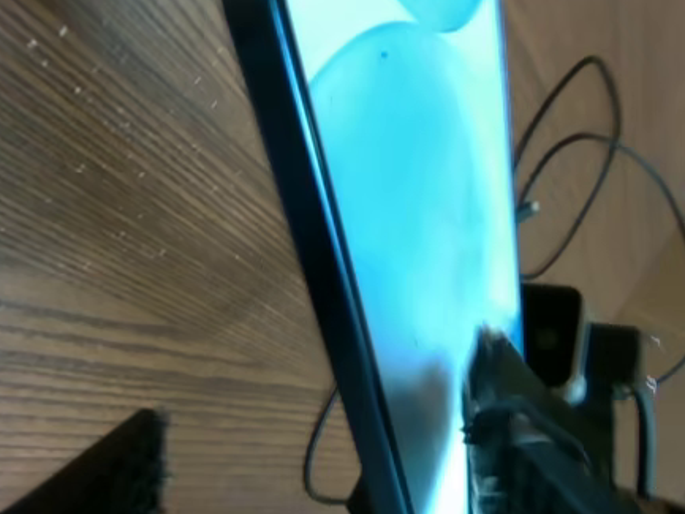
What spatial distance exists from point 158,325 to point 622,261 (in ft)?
2.362

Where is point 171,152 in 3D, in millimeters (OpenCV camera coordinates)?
(-72, -44, 212)

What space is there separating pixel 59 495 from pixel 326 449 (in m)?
0.378

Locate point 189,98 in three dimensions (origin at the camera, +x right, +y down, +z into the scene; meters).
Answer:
(-0.063, -0.065, 0.208)

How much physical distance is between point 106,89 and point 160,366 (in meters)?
0.140

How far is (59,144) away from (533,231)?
432 millimetres

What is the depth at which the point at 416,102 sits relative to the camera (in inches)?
3.36

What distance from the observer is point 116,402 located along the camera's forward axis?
0.248 meters

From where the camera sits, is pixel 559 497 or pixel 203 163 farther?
pixel 203 163

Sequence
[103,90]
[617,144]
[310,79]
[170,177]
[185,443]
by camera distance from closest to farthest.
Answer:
[310,79] < [103,90] < [170,177] < [185,443] < [617,144]

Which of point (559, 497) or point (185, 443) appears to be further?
point (185, 443)

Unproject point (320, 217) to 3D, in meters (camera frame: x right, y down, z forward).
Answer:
(-0.003, -0.005, 0.065)

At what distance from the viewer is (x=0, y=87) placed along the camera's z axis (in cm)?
16.0

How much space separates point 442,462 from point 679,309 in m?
0.932

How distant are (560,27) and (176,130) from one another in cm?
30.5

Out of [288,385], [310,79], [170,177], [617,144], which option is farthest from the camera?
[617,144]

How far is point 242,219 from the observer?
254mm

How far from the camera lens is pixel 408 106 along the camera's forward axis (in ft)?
0.271

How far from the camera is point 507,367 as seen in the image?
0.118 meters

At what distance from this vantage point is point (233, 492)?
1.153ft

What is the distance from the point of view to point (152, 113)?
19.9cm

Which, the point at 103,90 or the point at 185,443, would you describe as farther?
the point at 185,443

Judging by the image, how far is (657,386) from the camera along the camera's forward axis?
33.01 inches
